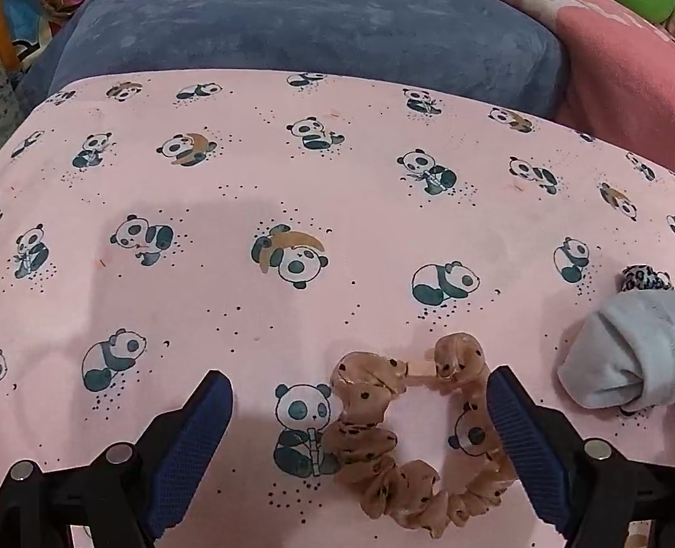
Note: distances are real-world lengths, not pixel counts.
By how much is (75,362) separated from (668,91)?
0.623m

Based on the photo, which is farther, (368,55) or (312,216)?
(368,55)

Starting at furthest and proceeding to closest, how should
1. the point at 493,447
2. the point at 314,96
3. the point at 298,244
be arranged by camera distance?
the point at 314,96, the point at 298,244, the point at 493,447

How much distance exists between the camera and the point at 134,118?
0.738ft

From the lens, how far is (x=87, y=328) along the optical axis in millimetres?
143

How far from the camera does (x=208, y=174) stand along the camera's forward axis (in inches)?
7.74

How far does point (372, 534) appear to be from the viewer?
110 millimetres

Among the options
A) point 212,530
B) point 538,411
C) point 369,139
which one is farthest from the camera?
point 369,139

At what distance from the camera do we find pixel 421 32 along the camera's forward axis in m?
0.388

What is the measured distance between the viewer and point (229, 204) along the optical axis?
186mm

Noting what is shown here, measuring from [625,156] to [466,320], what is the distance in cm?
25.2

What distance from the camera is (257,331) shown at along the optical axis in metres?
0.150

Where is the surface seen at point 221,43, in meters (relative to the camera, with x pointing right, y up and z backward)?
(-0.113, 0.217, -0.308)

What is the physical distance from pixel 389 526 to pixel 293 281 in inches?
4.13

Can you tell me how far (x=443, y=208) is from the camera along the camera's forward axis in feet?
0.629

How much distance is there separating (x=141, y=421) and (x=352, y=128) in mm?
193

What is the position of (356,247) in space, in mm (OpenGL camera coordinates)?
(9, 12, -176)

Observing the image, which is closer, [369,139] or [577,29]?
[369,139]

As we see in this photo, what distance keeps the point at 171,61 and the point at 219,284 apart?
25.9cm

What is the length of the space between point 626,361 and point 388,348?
96mm

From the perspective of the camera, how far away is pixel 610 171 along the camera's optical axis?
237 mm

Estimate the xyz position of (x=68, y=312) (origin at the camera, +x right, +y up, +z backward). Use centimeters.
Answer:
(-12.4, -1.8, -14.6)

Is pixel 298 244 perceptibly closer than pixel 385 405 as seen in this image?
No
